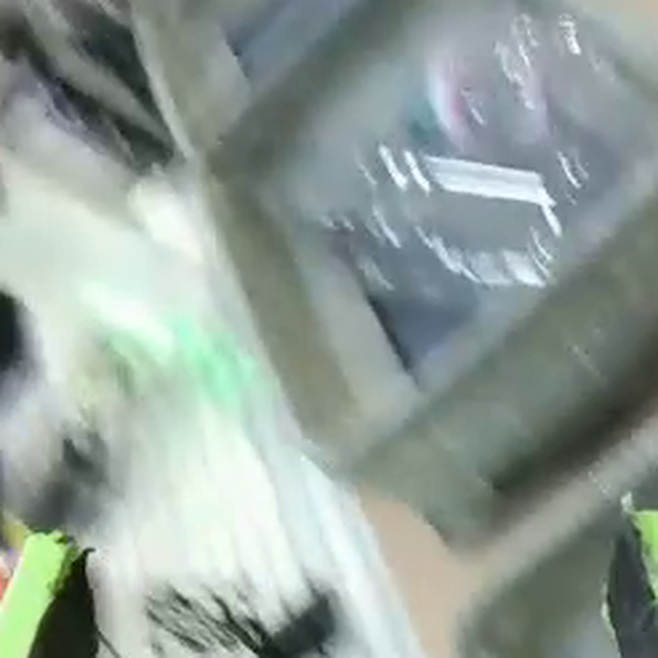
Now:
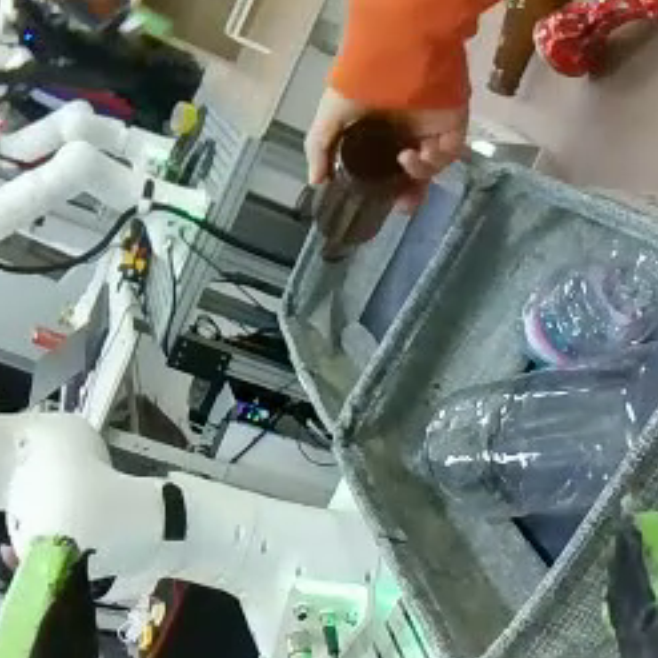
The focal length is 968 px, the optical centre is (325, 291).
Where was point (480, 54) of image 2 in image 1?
out of view
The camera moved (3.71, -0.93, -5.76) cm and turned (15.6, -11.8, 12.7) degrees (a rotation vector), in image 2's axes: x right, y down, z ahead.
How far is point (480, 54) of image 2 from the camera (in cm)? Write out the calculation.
In image 1: out of view, so can't triangulate
Depth by eye ≈ 90.6 cm
